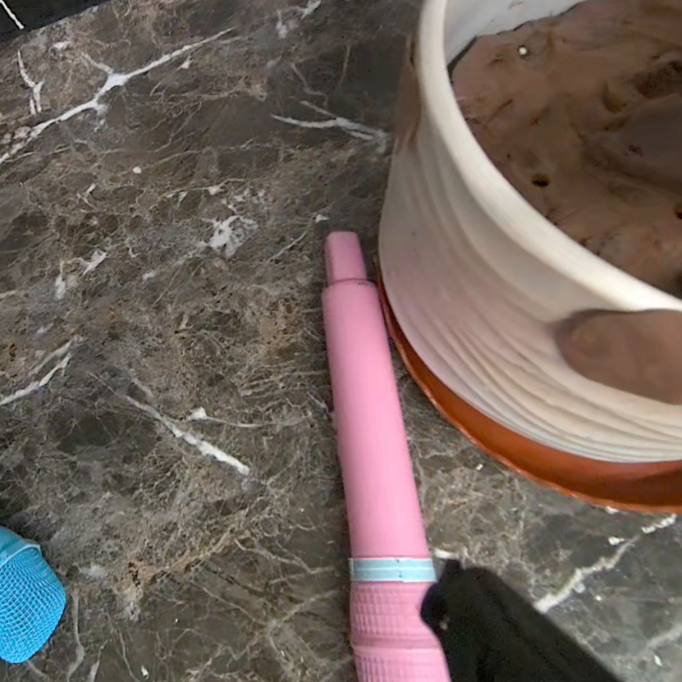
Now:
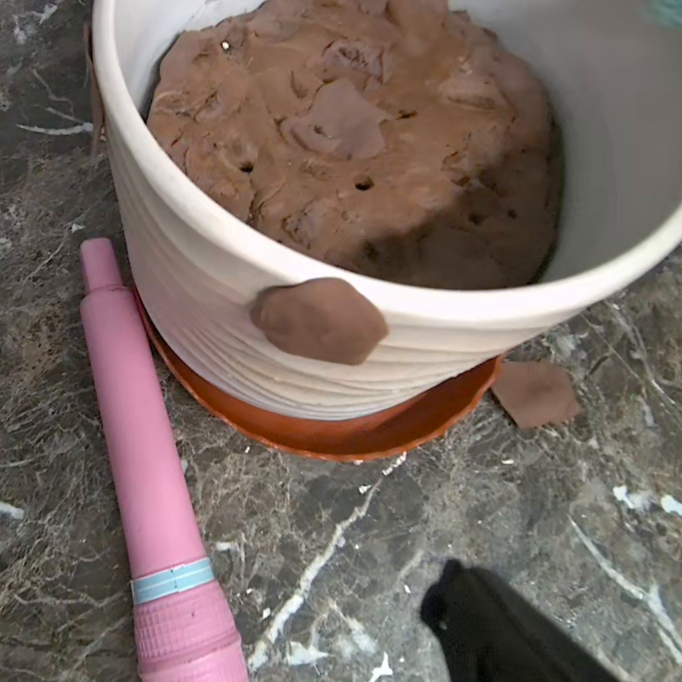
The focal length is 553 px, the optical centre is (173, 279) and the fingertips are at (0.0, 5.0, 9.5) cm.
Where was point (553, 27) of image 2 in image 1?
out of view
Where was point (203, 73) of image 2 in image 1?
[497, 79]
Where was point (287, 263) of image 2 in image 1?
[623, 288]
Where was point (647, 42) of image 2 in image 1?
out of view
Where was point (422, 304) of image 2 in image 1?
out of view
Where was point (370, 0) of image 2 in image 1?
out of view
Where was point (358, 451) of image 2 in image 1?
[615, 499]
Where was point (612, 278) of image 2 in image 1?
out of view
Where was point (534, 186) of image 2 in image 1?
out of view
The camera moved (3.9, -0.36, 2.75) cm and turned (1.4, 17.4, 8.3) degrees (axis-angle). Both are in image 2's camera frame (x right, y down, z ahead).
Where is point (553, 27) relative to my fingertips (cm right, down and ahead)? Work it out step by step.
Match in image 1: out of view, so can't triangulate
Depth by eye ~ 23.2 cm
Right of the camera ~ 16.0 cm
Down from the camera ~ -9.9 cm
From the fingertips = (right, down, depth) - fingertips = (16.0, -9.9, 23.2) - (0.0, 5.0, 9.5) = (16.0, -14.9, 13.7) cm
Between the fingers? no
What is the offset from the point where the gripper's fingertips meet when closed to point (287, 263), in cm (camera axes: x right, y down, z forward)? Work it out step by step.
Match in image 1: (623, 288)
Lens distortion: small
Corrected for the turn = (623, 288) rotated by (-1.4, -17.4, -8.3) degrees = (392, 256)
Disparity in x = 392 - 287 = 105 px
Pixels from centre = 392 - 173 = 219 px
Depth = (focal length * move right - pixels from centre * move ahead) / disparity = (553 * 3.9 - 219 * 2.75) / 105 = (2156.7 - 602.25) / 105 = 1554.45 / 105 = 14.8 cm
Right of the camera = (x - centre x) * depth / focal length = (287 - 173) * 14.8 / 553 = 3.1 cm
Down from the camera = (y - centre y) * depth / focal length = (263 - 279) * 14.8 / 553 = -0.4 cm
From the fingertips = (right, down, depth) - fingertips = (3.1, -0.4, 14.8) - (0.0, 5.0, 9.5) = (3.1, -5.4, 5.3) cm
Between the fingers? no
